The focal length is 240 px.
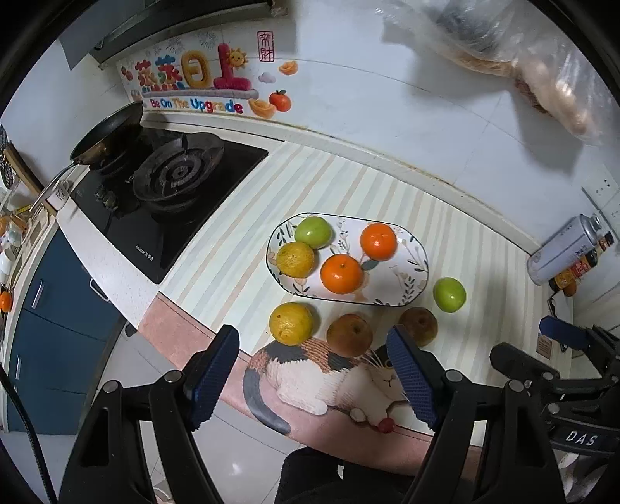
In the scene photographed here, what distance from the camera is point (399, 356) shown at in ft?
0.33

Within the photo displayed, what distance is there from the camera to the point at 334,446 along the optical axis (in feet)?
0.91

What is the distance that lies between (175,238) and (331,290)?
0.33 m

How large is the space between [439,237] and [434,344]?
221 mm

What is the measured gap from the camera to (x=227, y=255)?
412 millimetres

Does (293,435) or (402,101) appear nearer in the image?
(293,435)

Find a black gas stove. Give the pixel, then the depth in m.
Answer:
(170,194), 0.441 m

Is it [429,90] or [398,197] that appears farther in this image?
[398,197]

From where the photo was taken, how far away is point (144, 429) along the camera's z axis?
80.8cm

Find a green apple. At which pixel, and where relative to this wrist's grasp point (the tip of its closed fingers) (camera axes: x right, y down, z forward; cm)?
(449, 294), offset (22.4, 1.5, 20.8)

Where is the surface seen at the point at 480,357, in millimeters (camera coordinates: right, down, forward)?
(311, 172, 332)

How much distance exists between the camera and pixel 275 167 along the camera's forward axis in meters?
0.51

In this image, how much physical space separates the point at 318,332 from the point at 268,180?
0.34 metres

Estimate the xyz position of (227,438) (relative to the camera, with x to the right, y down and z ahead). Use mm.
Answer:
(-400, 828, 852)

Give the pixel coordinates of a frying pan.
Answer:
(104, 135)

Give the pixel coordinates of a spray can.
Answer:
[569, 248]

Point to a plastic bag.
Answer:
(504, 50)

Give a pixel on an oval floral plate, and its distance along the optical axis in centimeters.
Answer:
(410, 279), 38.6 centimeters

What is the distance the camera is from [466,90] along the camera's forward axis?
10.26 inches

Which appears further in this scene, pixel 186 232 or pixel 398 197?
pixel 398 197

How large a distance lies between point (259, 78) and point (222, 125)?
224 millimetres

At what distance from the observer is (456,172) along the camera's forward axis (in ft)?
1.37

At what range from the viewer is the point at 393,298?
36.5cm
